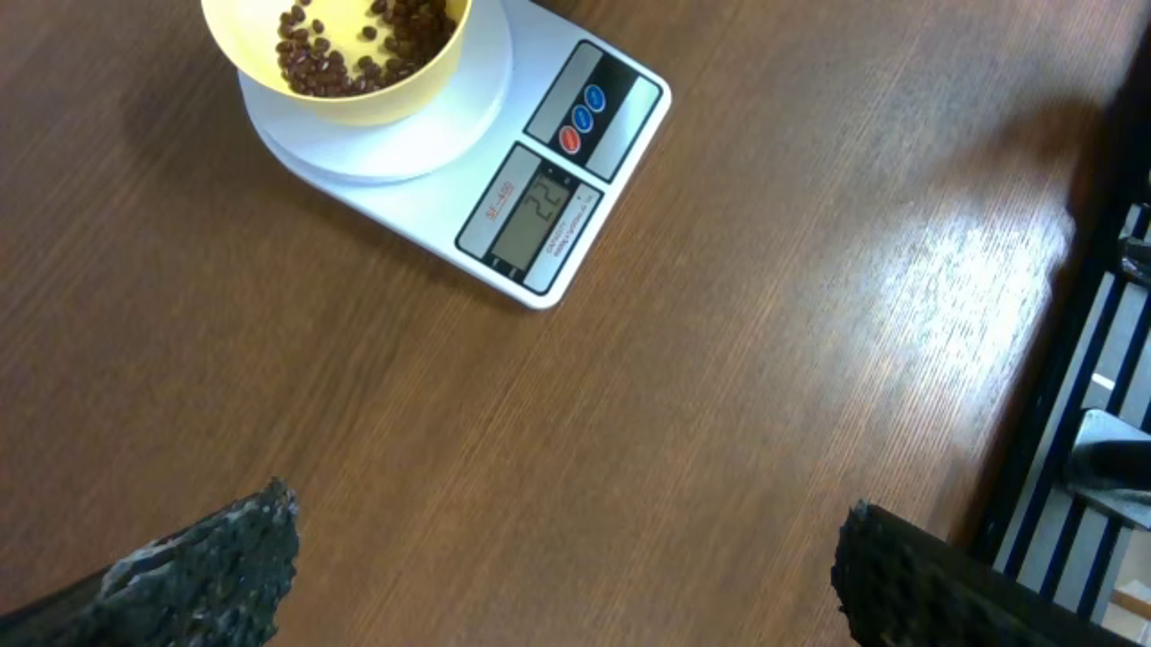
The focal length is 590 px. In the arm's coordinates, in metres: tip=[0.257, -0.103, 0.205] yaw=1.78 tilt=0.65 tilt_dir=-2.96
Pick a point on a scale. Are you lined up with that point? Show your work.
Scale: at (493, 177)
Where the gripper would land if lowered vertically: (566, 467)
Offset right in the image ≈ -0.040 m
Offset up in the image ≈ 0.152 m
Image right, in the arm's axes = (cos(yaw), sin(yaw)) = (cos(1.78), sin(1.78)) = (-0.208, 0.978)
Image up, in the arm's axes = (-sin(yaw), cos(yaw)) = (-0.978, -0.208)
Move = offset right * image right + offset up * image up = -0.040 * (-0.208, 0.978) + 0.152 * (-0.978, -0.208) = (-0.140, -0.071) m
Target = tip + move = (0.257, -0.103) + (-0.140, -0.071) = (0.117, -0.174) m
Distance to move = sqrt((-0.140)^2 + (-0.071)^2) = 0.157 m
Lined up (within 0.02 m)? 0.157 >= 0.02, so no
